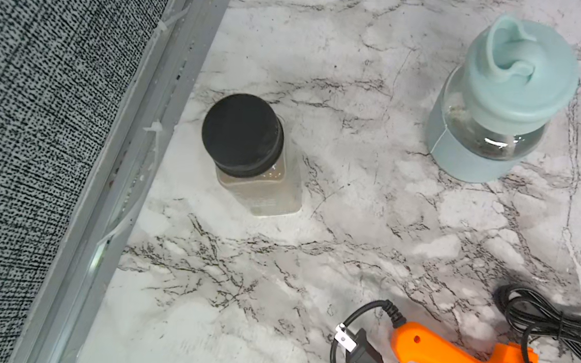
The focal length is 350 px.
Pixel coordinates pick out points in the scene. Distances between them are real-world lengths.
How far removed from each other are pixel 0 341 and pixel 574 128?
529mm

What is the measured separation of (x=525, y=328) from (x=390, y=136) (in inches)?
7.22

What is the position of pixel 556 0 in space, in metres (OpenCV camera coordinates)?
(0.267, -0.171, 0.317)

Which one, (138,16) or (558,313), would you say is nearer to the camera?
(558,313)

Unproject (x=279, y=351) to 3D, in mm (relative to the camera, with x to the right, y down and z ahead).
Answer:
(-6, 123, 263)

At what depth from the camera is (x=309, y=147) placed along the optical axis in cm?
30.7

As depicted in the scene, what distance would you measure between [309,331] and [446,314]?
4.31 inches

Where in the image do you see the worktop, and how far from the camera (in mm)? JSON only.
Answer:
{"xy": [382, 239], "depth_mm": 276}

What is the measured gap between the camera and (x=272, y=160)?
0.658 ft

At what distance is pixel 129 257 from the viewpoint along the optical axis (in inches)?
11.85

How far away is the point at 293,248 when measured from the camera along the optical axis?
284 mm

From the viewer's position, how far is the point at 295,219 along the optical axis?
11.45 inches

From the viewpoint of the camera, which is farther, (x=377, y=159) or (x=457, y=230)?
(x=377, y=159)

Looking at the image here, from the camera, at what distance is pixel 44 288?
1.151 feet

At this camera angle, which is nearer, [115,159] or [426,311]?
[426,311]

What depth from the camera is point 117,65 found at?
38.7cm

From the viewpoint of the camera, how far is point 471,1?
0.329 meters

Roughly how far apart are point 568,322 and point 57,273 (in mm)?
433
